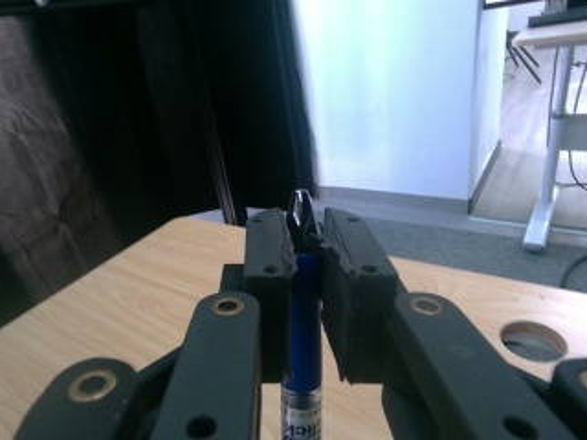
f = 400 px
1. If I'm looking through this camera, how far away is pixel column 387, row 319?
0.08 m.
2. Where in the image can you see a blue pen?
column 303, row 321
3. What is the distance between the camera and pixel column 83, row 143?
1.24 m.
